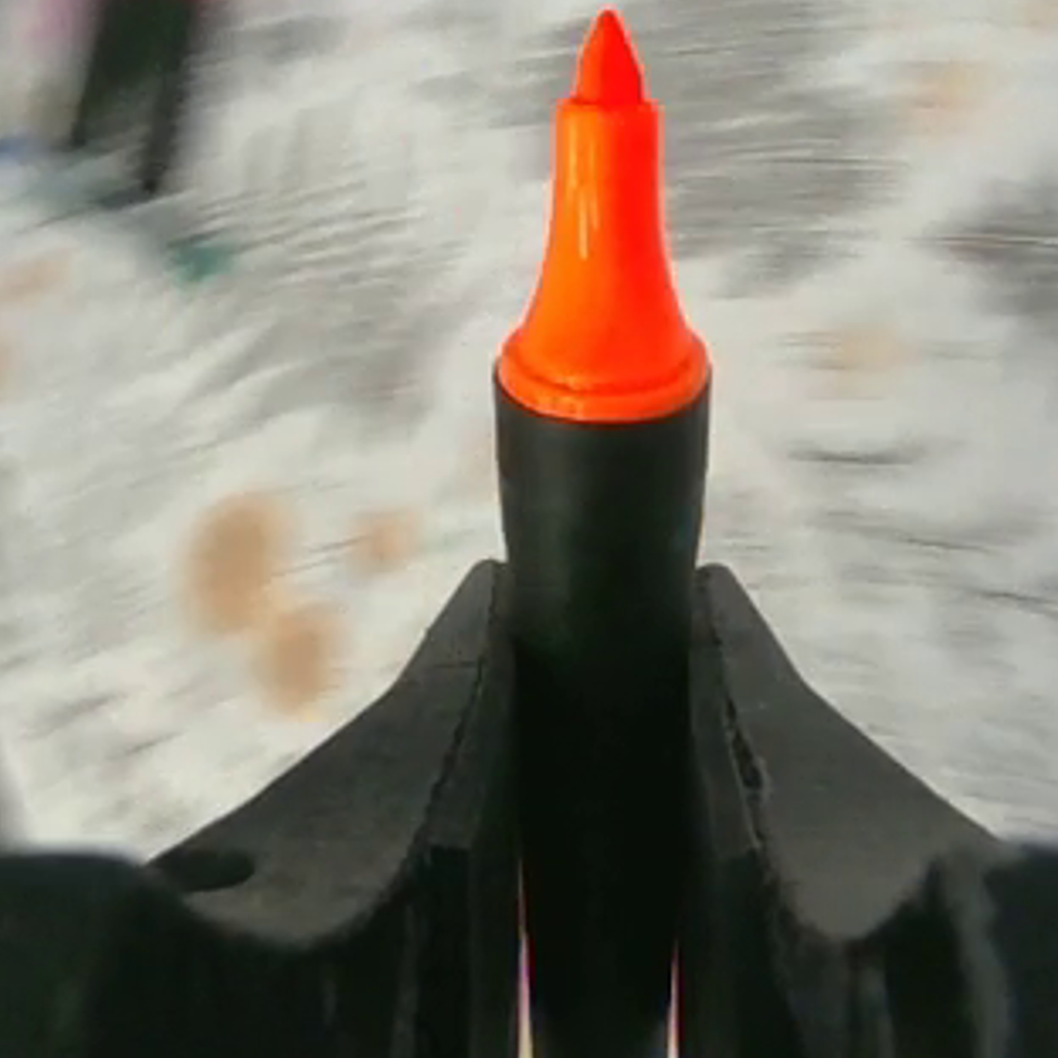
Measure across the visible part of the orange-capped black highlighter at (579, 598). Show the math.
Real size ≈ 1.4 cm
Edges: (513, 598), (690, 598)
Size in the image = 690 − 513 = 177 px
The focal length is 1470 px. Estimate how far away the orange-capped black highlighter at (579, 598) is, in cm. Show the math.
Distance = focal length × real size / size in the image = 1470 × 1.4 / 177 = 11.6 cm
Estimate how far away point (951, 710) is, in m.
0.27
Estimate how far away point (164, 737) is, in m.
0.41
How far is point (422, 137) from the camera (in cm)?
41.2
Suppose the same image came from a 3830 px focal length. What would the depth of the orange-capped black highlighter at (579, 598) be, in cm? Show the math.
Distance = focal length × real size / size in the image = 3830 × 1.4 / 177 = 30.3 cm
